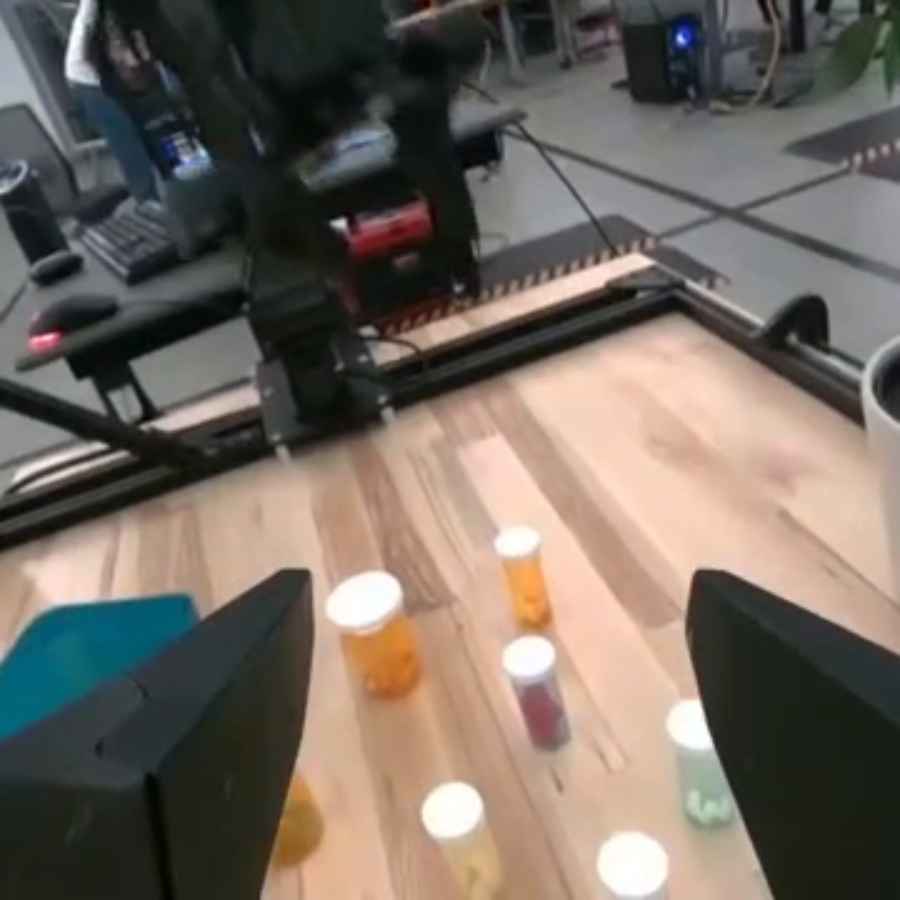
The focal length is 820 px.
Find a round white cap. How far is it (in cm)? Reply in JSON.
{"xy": [453, 808], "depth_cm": 35.0}
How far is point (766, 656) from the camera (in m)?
0.085
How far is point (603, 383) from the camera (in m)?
0.750
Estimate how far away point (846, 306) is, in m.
2.568
